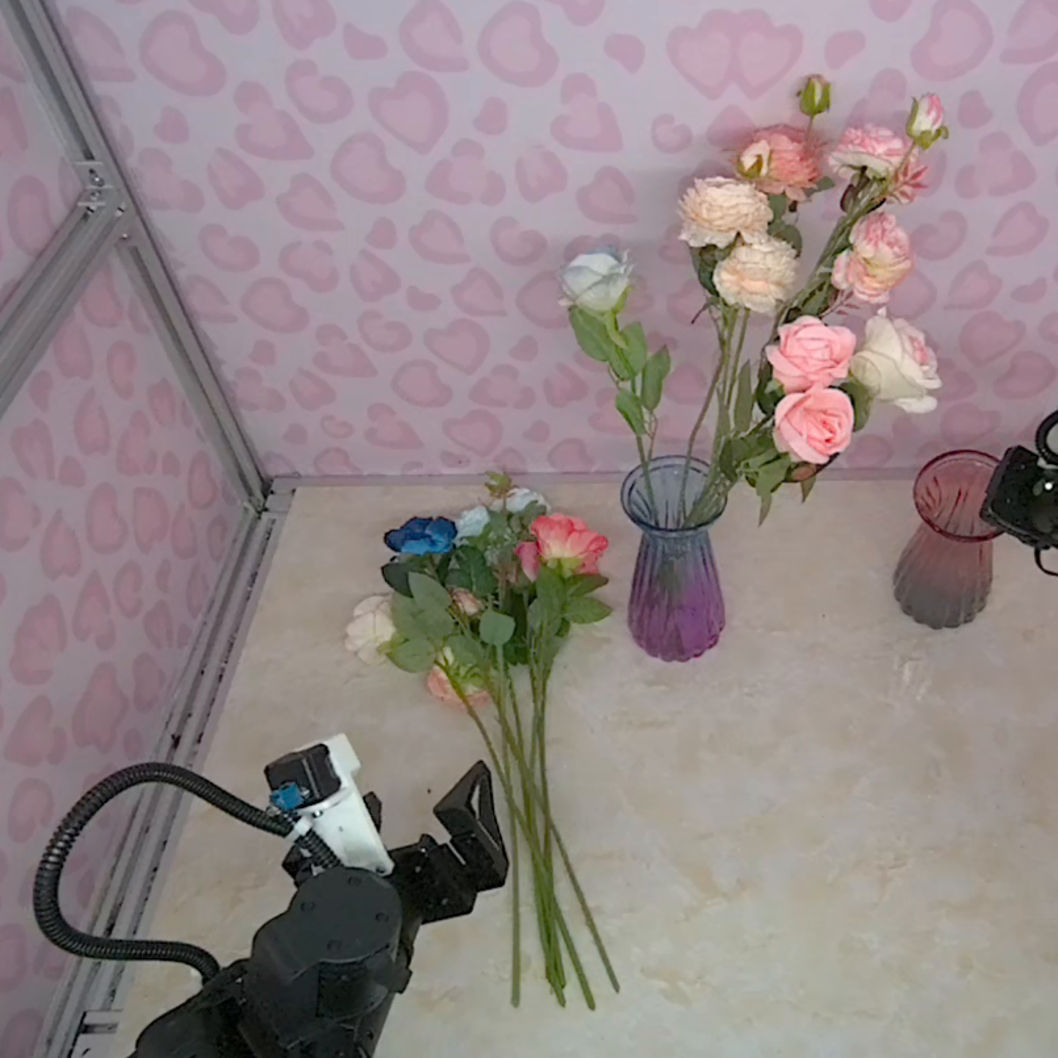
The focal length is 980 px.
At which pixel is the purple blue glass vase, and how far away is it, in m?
(677, 500), 0.961 m
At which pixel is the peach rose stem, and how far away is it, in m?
(728, 229), 0.786 m
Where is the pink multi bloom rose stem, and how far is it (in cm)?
(869, 255), 76.7 cm
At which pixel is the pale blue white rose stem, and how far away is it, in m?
(596, 287), 0.849 m
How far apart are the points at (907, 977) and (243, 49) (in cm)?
100.5
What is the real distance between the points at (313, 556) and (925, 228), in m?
0.789
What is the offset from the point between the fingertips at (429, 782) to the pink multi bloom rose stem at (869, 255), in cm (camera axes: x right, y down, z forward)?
33.0, -39.9, 5.5
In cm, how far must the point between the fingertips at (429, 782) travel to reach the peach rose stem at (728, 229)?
48.5
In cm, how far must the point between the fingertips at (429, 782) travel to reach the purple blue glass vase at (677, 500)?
37.9
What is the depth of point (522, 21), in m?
0.869
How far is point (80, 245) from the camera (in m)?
0.880
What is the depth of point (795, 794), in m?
0.968
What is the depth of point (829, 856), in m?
0.921
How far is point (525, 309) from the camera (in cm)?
108.6
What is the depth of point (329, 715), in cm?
101.6
